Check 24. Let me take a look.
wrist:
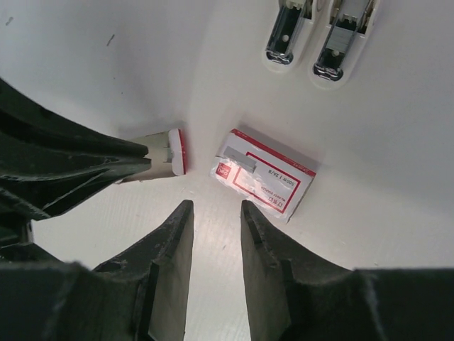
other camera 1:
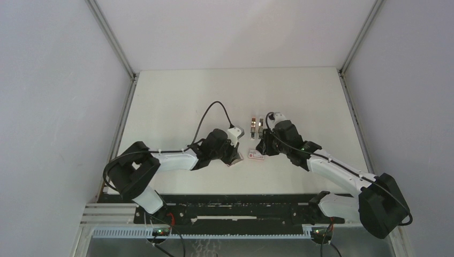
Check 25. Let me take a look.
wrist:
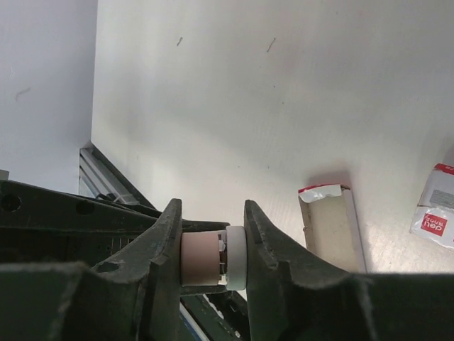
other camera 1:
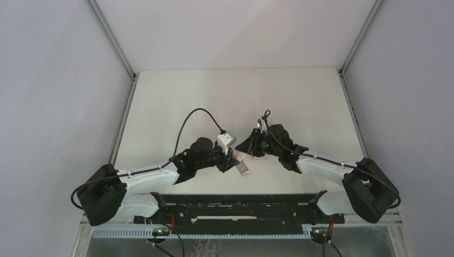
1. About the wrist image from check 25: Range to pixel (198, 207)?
About 35.1 centimetres
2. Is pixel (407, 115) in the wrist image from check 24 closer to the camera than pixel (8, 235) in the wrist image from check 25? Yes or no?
No
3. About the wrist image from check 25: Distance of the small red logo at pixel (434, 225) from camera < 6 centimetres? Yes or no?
No
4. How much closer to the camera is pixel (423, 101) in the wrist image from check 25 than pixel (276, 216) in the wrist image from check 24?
5.6 centimetres
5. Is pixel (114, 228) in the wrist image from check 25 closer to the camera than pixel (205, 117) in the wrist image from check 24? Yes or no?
Yes
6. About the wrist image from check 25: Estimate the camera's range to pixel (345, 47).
About 20.3 centimetres
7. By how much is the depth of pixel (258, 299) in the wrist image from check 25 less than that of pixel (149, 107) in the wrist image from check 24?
17.9 centimetres
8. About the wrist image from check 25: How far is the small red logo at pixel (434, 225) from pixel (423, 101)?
About 6.7 centimetres
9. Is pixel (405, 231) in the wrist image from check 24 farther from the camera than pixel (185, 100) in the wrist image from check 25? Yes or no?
No
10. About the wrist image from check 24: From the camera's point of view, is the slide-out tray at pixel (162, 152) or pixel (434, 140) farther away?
The slide-out tray at pixel (162, 152)
